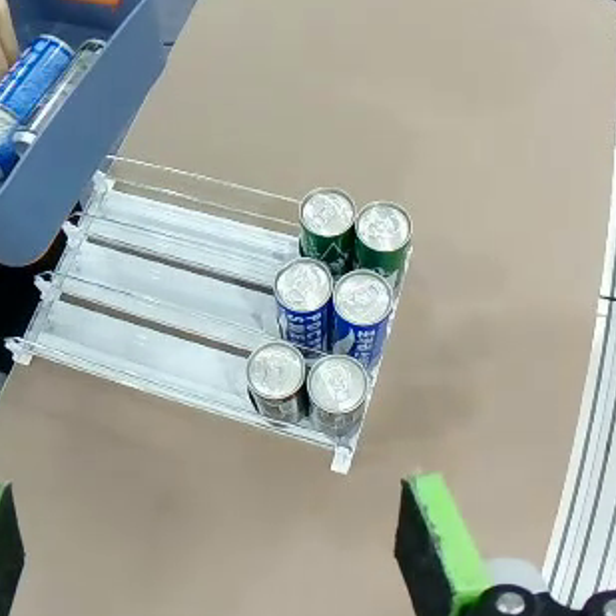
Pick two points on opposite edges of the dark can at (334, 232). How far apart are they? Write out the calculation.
Physical size ≈ 4.7 cm
Endpoints: (302, 232), (353, 232)
Size in the image = 353 − 302 = 51 px
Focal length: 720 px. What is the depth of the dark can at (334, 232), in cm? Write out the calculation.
Distance = focal length × physical size / size in the image = 720 × 4.7 / 51 = 66.4 cm
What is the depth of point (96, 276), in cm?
80.3
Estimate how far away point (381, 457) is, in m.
0.681
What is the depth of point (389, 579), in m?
0.630
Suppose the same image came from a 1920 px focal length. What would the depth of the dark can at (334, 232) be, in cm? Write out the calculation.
Distance = focal length × physical size / size in the image = 1920 × 4.7 / 51 = 176.9 cm
